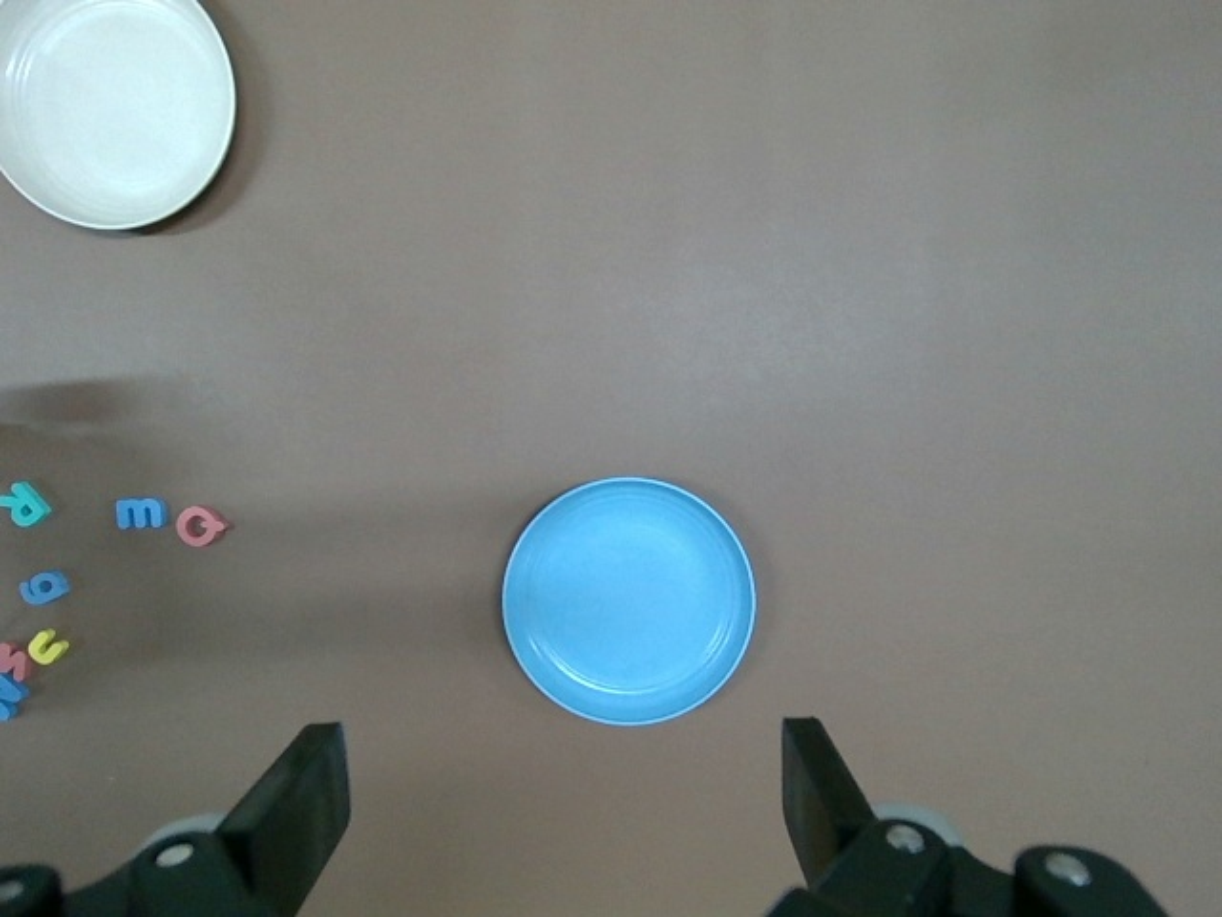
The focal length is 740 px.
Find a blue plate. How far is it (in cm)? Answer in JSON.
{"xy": [631, 587], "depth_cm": 59.1}
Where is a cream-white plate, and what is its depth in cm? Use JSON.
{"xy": [117, 90], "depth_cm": 56.9}
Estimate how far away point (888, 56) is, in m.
0.560
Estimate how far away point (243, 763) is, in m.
0.616
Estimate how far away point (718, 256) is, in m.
0.575
